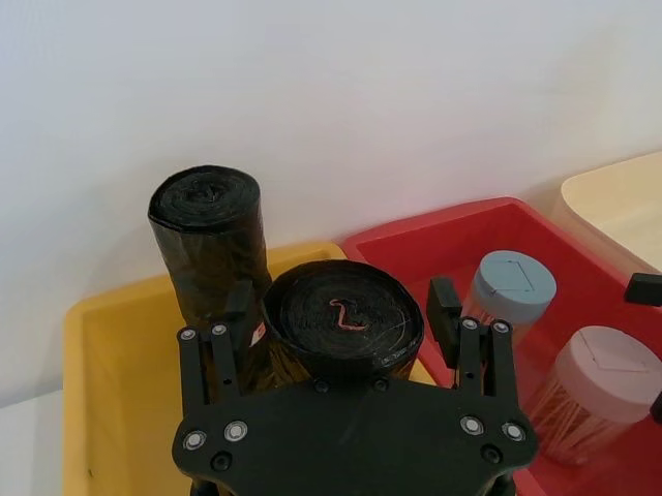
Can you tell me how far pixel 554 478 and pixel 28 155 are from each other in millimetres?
362

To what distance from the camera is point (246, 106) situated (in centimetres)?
23.5

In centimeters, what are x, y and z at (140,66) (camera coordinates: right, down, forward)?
(-9.4, -9.1, 20.0)

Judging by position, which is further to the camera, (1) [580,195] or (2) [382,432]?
(1) [580,195]

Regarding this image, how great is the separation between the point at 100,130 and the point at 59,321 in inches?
5.44

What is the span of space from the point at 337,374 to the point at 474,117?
260mm

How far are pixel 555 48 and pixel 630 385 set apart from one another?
0.809 feet

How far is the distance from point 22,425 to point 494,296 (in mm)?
330

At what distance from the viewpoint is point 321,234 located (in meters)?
0.324

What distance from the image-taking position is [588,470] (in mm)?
267

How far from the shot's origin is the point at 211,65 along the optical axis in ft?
0.699

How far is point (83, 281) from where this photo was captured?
260mm

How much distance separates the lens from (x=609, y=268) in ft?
1.064

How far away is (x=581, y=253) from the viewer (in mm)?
336

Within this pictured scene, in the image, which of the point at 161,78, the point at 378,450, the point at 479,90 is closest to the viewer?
the point at 378,450

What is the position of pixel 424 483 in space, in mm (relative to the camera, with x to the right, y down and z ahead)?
(22, 55, 95)

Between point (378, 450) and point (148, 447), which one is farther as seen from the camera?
point (148, 447)

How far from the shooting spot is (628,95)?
38.7cm

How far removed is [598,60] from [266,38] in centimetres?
29.0

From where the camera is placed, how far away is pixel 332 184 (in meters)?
0.298

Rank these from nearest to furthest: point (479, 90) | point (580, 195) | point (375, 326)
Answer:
point (375, 326), point (479, 90), point (580, 195)

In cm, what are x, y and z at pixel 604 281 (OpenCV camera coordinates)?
(21.9, 2.5, 32.1)

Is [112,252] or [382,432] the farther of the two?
[112,252]
